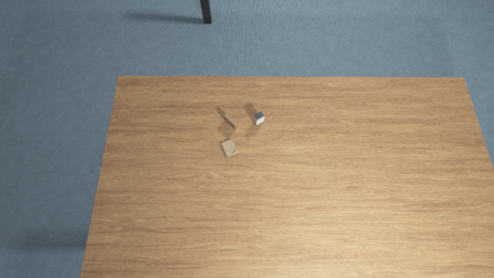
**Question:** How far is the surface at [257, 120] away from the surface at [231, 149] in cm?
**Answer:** 15.3

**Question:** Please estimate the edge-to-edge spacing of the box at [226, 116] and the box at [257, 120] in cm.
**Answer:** 6.8

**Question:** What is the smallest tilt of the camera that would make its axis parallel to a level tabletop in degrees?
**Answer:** 69

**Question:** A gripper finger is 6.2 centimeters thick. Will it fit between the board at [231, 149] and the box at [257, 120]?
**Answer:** Yes

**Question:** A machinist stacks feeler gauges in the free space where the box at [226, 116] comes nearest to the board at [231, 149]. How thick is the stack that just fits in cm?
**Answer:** 4.4

